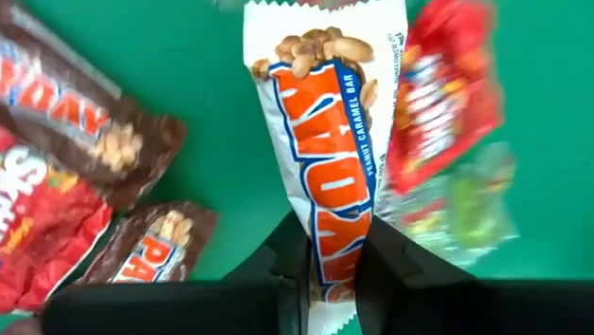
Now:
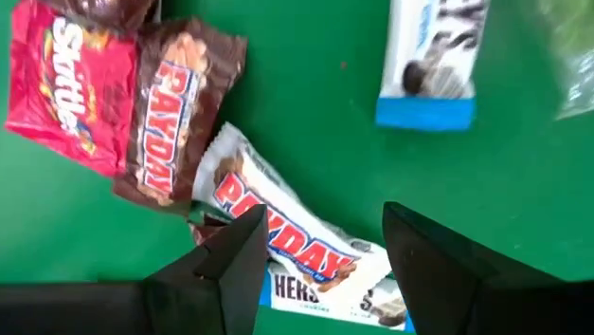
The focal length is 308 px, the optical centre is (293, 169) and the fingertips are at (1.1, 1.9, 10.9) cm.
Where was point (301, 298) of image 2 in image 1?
out of view
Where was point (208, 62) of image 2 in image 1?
[192, 239]
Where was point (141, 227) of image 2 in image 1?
out of view
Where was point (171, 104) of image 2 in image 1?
[146, 273]
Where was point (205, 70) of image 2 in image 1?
[186, 244]
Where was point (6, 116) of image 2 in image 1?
out of view
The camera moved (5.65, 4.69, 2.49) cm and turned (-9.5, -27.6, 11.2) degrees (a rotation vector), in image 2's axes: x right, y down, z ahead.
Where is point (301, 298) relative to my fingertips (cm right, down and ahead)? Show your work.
In image 1: out of view, so can't triangulate
Depth ≈ 16.1 cm
Right of the camera = (x - centre x) × depth / focal length = (301 - 293) × 16.1 / 308 = 0.4 cm
Down from the camera = (y - centre y) × depth / focal length = (298 - 169) × 16.1 / 308 = 6.7 cm
From the fingertips = (right, down, depth) - fingertips = (0.4, 6.7, 16.1) - (1.1, 1.9, 10.9) = (-0.7, 4.8, 5.2) cm
Would closing now pinch that exact spot? no
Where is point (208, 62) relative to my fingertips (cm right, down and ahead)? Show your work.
In image 1: (192, 239)
Lens distortion: small
Corrected for the turn = (192, 239) rotated by (9.5, 27.6, -11.2) degrees = (354, 188)
Shift in x = 354 - 208 = 146 px
Pixels from centre = 354 - 293 = 61 px
Depth = (focal length × move right - pixels from centre × move ahead) / shift = (308 × 5.65 - 61 × 2.49) / 146 = (1740.2 - 151.89) / 146 = 1588.31 / 146 = 10.9 cm
Right of the camera = (x - centre x) × depth / focal length = (208 - 293) × 10.9 / 308 = -3.0 cm
Down from the camera = (y - centre y) × depth / focal length = (62 - 169) × 10.9 / 308 = -3.8 cm
From the fingertips = (right, down, depth) - fingertips = (-3.0, -3.8, 10.9) - (1.1, 1.9, 10.9) = (-4.1, -5.7, 0.0) cm
Would closing now pinch that exact spot? no
